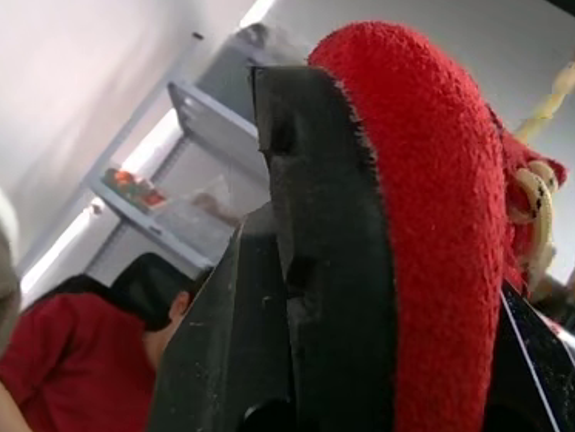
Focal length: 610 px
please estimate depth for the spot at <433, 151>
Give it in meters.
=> Around 0.061 m.
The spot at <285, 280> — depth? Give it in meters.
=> Around 0.065 m.
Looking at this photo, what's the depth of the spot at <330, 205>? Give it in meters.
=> Around 0.062 m.
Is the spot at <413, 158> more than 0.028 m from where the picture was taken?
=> Yes.
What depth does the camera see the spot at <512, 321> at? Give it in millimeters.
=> Around 71 mm.
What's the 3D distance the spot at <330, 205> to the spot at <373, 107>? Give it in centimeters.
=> Around 1.2 cm.
